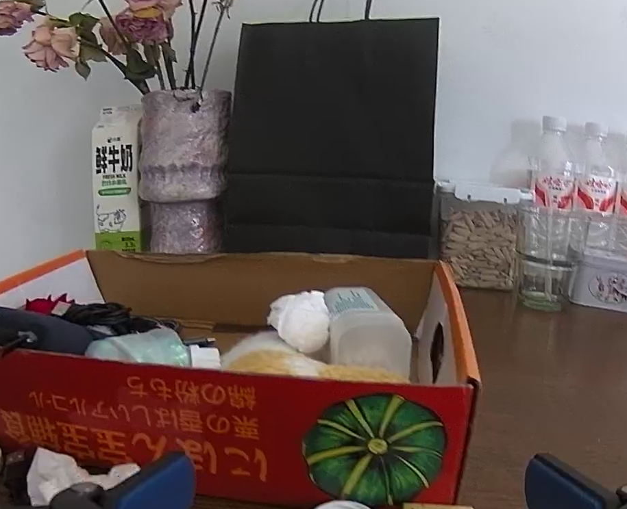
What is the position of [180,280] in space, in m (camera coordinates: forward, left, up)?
(0.441, 0.117, -0.020)

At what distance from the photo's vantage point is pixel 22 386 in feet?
0.712

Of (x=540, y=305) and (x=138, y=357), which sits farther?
(x=540, y=305)

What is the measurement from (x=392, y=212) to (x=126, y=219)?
0.375 metres

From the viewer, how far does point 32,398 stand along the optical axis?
218 mm

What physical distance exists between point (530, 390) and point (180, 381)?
24.8 cm

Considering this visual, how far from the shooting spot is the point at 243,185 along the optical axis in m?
0.630

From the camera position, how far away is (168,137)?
63.0 centimetres

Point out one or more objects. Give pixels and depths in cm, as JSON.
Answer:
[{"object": "red cardboard box", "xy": [224, 410], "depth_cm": 20.0}, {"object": "jar", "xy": [481, 239], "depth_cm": 58.0}, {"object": "plastic bottle", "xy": [368, 332], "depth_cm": 27.0}]

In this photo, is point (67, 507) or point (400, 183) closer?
point (67, 507)

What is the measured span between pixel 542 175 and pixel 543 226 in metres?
0.095

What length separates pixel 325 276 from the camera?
0.416 meters

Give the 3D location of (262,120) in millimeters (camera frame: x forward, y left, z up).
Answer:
(615, 64, 166)

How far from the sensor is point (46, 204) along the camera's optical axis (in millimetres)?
834

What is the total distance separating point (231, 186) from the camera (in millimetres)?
634

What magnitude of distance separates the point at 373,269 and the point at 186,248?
337mm

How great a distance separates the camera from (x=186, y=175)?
2.101 feet

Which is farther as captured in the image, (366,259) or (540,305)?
(540,305)
